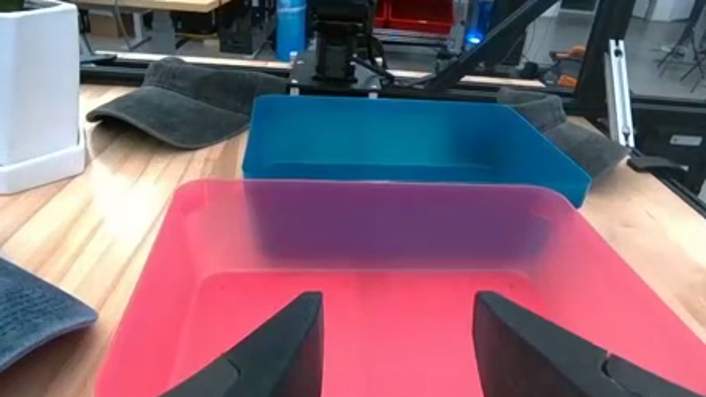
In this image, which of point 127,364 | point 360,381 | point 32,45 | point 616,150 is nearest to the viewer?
point 127,364

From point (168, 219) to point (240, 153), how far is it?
0.27 metres

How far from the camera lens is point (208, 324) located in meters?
0.31

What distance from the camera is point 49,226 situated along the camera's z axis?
402 mm

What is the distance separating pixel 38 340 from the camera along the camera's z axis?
0.793 feet

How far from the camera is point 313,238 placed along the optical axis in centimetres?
36.0

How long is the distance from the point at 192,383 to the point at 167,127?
525 millimetres

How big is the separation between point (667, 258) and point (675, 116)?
421mm

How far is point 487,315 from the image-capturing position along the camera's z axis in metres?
0.09

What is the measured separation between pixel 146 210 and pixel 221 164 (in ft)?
0.36

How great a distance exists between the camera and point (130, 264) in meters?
0.37

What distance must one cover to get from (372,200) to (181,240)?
0.13 meters

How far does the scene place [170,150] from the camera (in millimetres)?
550

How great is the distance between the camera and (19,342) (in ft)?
0.78

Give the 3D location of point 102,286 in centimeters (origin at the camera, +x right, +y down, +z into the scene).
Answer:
(-16.9, 5.9, 34.1)

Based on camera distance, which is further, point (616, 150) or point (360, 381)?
point (616, 150)

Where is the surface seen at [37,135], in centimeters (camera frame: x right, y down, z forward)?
(-27.3, -5.4, 44.5)

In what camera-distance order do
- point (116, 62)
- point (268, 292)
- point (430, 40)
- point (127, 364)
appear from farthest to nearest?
1. point (430, 40)
2. point (116, 62)
3. point (268, 292)
4. point (127, 364)

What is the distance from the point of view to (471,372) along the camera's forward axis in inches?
11.50

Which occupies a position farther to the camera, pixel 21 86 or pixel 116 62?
pixel 116 62

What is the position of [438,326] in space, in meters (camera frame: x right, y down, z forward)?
(0.055, 0.082, 0.324)

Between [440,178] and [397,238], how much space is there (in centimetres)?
16.8

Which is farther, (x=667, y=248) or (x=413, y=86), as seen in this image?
(x=413, y=86)
